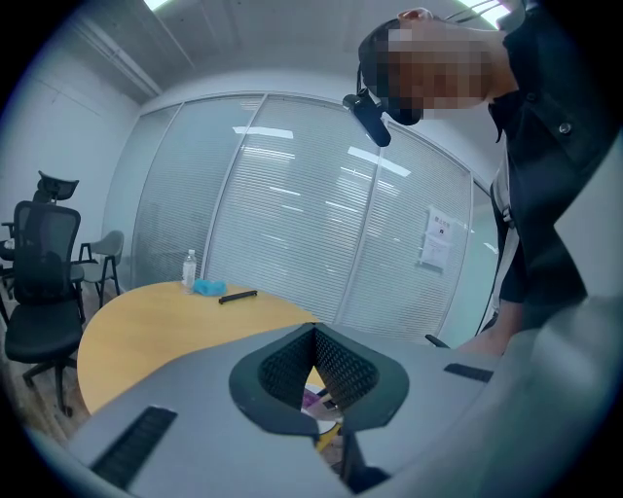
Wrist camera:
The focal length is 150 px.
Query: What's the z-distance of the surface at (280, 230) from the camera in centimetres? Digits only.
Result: 98.9
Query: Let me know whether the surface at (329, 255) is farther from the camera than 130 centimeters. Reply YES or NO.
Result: NO
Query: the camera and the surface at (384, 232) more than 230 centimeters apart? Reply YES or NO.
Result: NO
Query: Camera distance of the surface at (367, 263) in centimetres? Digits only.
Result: 101.3
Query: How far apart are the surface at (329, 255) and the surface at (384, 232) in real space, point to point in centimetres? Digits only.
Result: 43.9
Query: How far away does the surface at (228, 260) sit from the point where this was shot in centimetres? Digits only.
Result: 99.6
